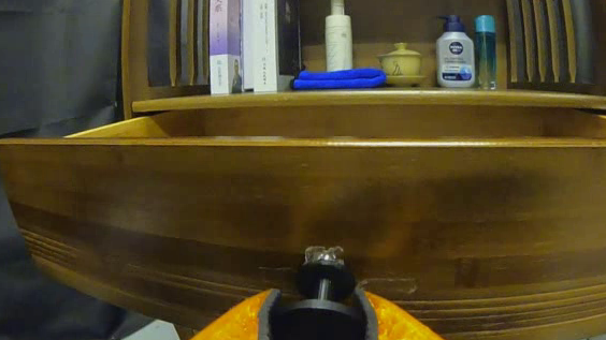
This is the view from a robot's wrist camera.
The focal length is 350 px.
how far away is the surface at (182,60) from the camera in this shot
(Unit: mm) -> 506
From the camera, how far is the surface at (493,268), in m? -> 0.131
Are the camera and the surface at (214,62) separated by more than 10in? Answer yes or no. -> Yes
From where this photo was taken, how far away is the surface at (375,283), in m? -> 0.146
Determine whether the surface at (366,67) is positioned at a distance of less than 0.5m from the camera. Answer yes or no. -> No
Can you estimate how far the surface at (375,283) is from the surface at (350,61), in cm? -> 48.1
